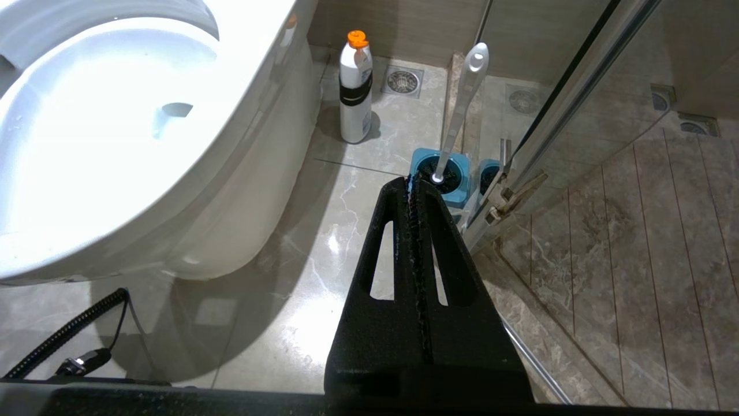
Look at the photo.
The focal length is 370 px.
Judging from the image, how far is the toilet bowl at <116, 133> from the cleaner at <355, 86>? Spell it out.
forty centimetres
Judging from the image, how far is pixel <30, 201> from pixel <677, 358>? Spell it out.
ninety-nine centimetres
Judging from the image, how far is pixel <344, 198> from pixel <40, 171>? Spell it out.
forty-nine centimetres
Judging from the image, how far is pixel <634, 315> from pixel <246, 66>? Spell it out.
seventy-six centimetres
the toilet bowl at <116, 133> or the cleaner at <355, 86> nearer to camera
the toilet bowl
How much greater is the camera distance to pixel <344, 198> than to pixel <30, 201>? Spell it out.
thirty-six centimetres
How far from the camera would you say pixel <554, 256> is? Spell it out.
seventy-two centimetres
